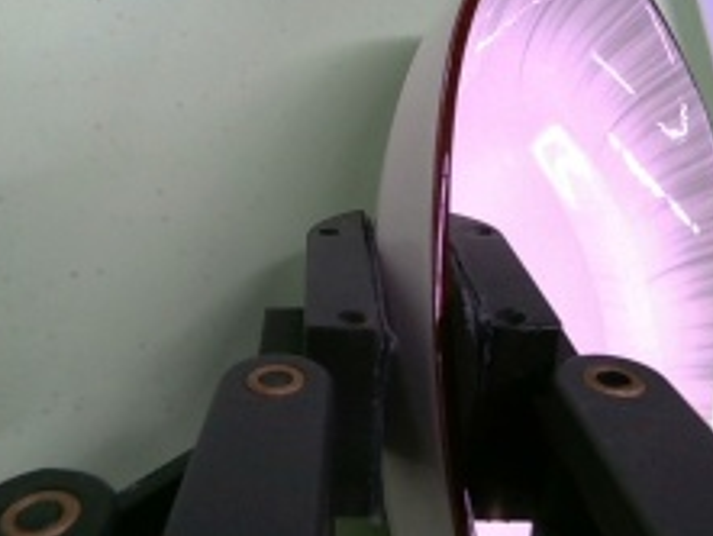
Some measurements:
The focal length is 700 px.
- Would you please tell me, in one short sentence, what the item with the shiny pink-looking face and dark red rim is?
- It is a glossy round dish, like a plate or shallow bowl.
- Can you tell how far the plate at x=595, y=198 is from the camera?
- 205 mm
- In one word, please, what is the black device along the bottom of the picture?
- Gripper
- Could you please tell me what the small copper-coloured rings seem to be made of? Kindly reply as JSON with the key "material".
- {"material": "metal"}
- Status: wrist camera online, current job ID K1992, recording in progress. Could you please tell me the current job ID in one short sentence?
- The current job ID is K1992.
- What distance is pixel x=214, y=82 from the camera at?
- 111 mm
